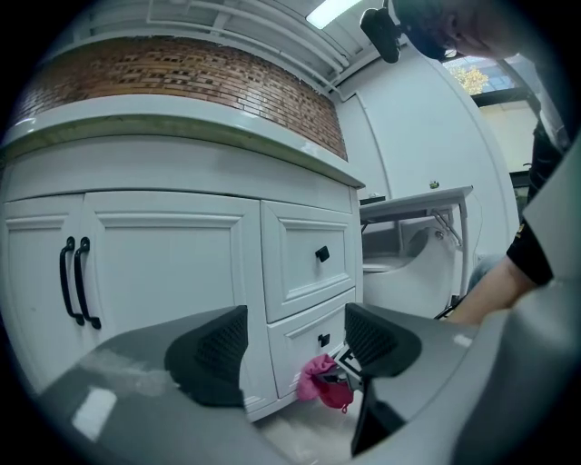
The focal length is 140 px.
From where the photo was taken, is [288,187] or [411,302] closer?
[288,187]

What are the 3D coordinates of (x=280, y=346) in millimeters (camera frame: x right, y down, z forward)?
(-26, 222, 226)

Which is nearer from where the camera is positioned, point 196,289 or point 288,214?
point 196,289

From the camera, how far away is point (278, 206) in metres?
0.251

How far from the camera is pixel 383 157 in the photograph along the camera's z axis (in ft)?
3.383

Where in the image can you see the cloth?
(310, 374)

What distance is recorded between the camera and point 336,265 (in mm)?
350

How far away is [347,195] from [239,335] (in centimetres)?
43.0

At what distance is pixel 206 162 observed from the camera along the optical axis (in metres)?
0.183

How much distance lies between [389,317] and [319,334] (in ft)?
1.030

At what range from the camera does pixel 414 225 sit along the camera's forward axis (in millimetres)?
902

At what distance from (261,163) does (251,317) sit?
11.02 inches

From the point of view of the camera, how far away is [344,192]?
395 millimetres

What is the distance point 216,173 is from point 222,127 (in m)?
0.073

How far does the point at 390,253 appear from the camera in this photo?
0.996 m

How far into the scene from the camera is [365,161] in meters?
1.177

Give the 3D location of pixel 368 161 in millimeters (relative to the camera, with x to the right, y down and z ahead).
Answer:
(738, -721, 1154)

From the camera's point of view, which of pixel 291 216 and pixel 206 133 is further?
pixel 291 216
